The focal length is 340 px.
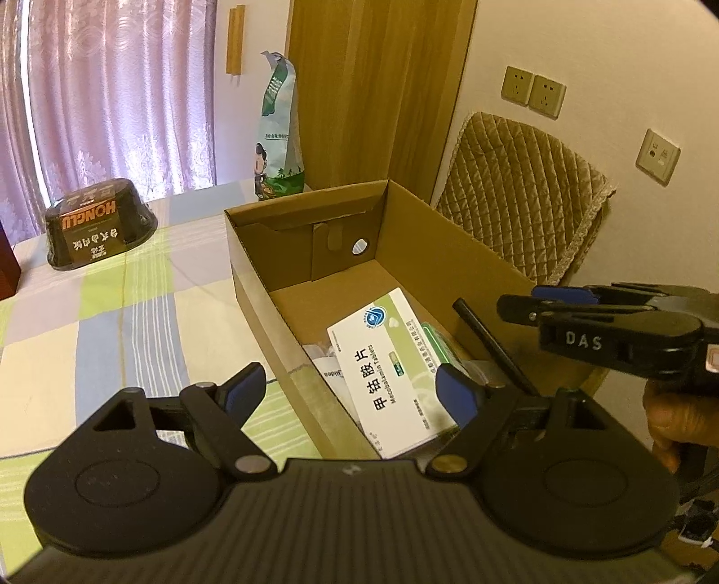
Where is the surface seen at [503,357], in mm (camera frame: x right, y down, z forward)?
(148, 69, 300)

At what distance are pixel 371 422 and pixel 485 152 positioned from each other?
727mm

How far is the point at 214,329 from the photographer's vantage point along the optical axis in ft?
1.192

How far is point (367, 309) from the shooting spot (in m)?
0.273

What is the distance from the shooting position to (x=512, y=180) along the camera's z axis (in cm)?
68.7

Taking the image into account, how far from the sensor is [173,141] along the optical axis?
46.39 inches

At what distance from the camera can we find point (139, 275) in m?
0.407

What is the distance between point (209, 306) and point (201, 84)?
116.0 centimetres

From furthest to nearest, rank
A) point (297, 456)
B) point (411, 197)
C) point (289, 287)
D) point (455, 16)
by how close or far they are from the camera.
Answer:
1. point (455, 16)
2. point (289, 287)
3. point (411, 197)
4. point (297, 456)

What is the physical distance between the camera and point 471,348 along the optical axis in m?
0.367

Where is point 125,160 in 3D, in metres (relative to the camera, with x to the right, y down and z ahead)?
(-0.965, -0.537, 1.112)

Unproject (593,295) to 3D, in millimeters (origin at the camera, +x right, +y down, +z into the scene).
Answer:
(164, 6, 185)

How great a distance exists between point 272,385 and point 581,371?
29.6 centimetres

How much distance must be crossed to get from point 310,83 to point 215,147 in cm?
87.3

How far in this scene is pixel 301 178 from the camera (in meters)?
0.534

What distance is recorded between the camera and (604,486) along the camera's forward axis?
0.138ft

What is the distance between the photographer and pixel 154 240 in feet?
1.537

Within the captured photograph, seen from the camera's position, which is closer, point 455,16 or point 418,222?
point 418,222

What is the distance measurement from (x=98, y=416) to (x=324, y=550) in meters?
0.070

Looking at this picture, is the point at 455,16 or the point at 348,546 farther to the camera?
the point at 455,16

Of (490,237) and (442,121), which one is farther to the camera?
(442,121)

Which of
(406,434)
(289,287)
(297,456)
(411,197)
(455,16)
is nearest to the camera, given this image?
(406,434)

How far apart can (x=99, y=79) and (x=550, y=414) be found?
5.038 ft
